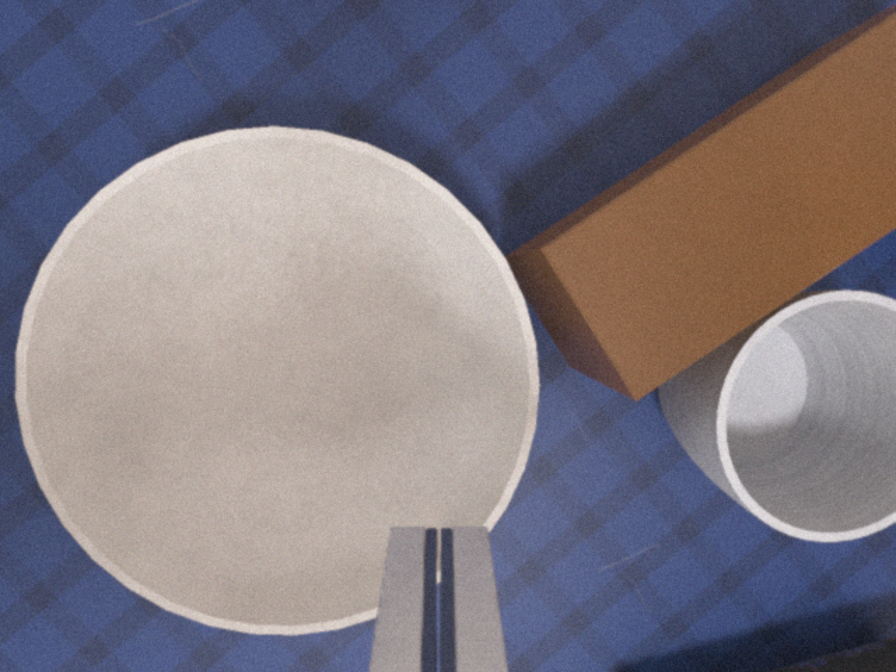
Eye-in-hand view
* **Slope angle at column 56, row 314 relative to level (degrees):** 73
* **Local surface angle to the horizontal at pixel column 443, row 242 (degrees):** 62
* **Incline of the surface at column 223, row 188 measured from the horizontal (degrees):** 62
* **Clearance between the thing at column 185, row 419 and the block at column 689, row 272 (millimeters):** 7
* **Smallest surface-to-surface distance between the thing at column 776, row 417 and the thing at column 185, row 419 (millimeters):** 53
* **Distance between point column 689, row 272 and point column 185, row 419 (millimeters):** 180
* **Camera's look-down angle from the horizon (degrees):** 83
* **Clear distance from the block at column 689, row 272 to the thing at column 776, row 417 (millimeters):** 4
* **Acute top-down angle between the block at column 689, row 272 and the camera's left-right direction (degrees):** 33
